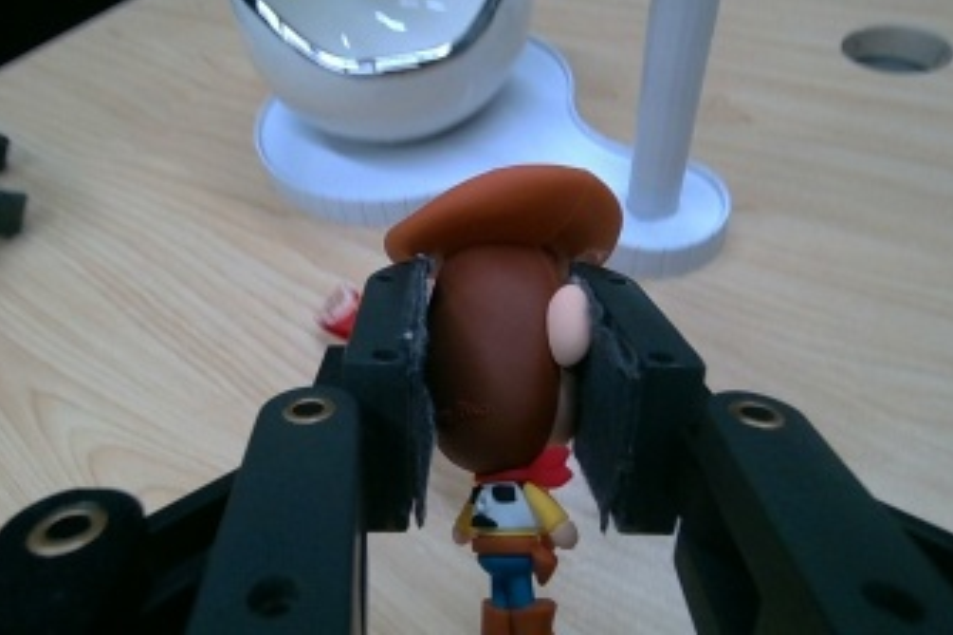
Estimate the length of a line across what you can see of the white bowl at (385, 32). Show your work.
Actual size ≈ 11.6 cm
Edge pixels: (248, 46), (522, 46)
Size in the image = 522 - 248 = 274 px
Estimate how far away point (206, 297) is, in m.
0.268
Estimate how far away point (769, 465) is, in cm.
6.0
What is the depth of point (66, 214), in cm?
32.7
